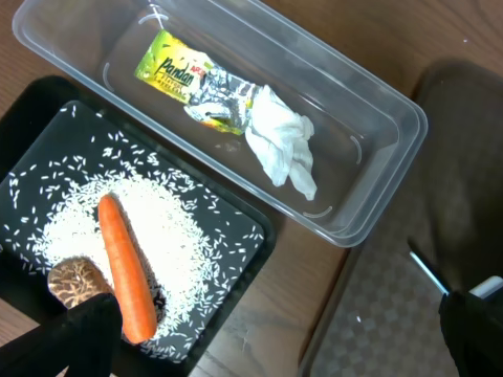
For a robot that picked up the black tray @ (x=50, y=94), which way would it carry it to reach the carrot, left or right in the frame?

right

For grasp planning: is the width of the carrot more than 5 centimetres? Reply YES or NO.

NO.

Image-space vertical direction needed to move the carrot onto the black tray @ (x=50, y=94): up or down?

up

